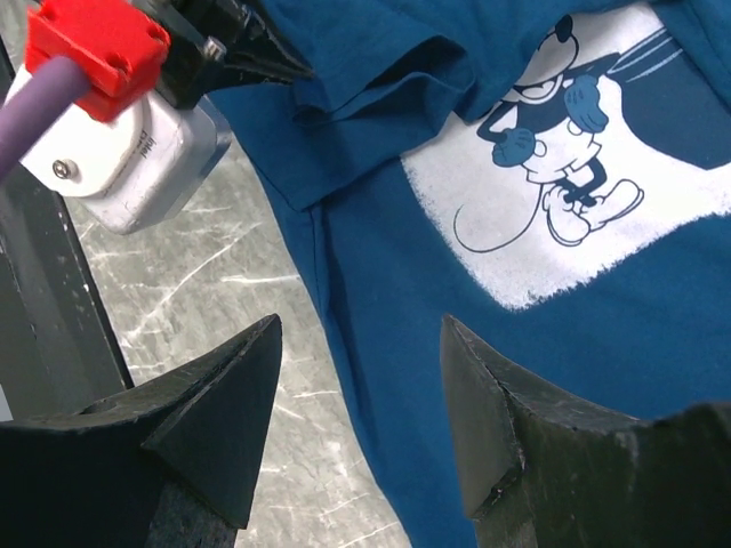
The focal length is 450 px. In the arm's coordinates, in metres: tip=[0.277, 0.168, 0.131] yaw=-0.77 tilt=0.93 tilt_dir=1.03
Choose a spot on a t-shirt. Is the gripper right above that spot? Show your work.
T-shirt: pixel (546, 206)
Spot straight below the gripper: (426, 308)
Error right in the image: about 0.066 m
Error up in the image: about 0.057 m
Image right, in the arm's axes = (cos(yaw), sin(yaw)) = (cos(-0.77), sin(-0.77)) = (0.718, -0.696)
Image up, in the arm's axes = (-sin(yaw), cos(yaw)) = (0.696, 0.718)
Move = error right * image right + error up * image up = 0.066 * (0.718, -0.696) + 0.057 * (0.696, 0.718) = (0.087, -0.005) m
New position = tip + move = (0.277, 0.168) + (0.087, -0.005) = (0.364, 0.163) m
Distance to move = sqrt(0.087^2 + (-0.005)^2) = 0.087 m
Lined up (within 0.02 m)? 0.087 >= 0.02, so no
